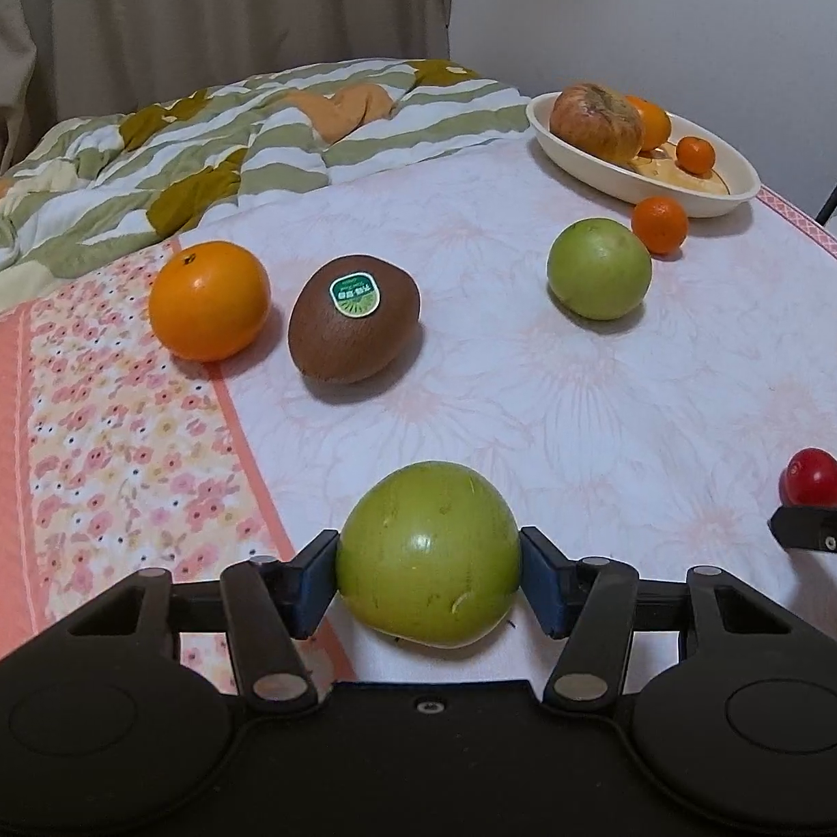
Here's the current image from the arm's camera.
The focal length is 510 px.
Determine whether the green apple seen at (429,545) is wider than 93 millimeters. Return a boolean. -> False
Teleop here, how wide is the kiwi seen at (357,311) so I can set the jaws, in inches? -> 1.9 inches.
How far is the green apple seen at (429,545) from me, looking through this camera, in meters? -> 0.124 meters.
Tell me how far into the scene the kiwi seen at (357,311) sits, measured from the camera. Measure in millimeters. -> 191 millimeters.
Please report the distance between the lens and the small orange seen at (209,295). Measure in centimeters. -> 19.5 centimeters.
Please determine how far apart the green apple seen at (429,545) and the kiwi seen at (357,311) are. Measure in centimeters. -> 10.3 centimeters.
